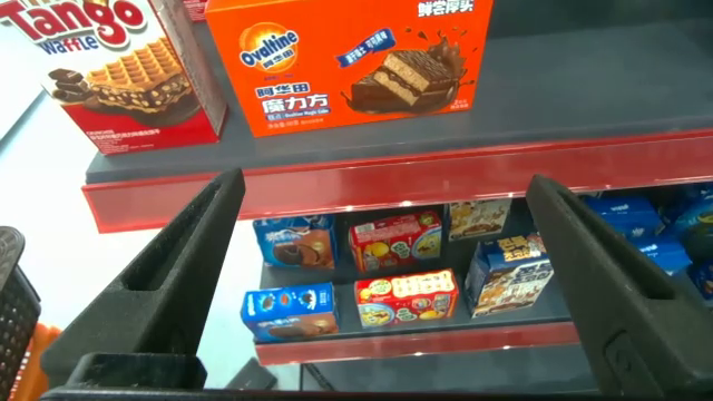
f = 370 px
Tell me the distance from the camera to the orange wafer box at column 345, row 61. In mm, please. No need to be exact.
Roughly 209 mm.

What's the distance to the spot at column 589, row 37 from the camera position? In mm, please. No need to be exact.
Roughly 273 mm.

I need to know: is the spot at column 449, row 166 over 100 mm from the camera?
Yes.

How far from the camera would you say the spot at column 303, row 290 is? In mm, please. No need to be exact.
Roughly 461 mm.

From where this photo was taken, how far away is the spot at column 154, row 300? In mm, please. No need to be exact.
Roughly 75 mm.

If you stretched a string from the spot at column 331, row 56 straight to the orange wafer box at column 345, row 61, how long would it be? In mm, please. No need to be exact.
Roughly 9 mm.

Distance, the spot at column 154, row 300 to the spot at column 570, row 113? In mm, please. No need to be exact.
Roughly 255 mm.

What distance separates the spot at column 570, row 113 from the camera? In mm, please. No need to be exact.
Roughly 235 mm.

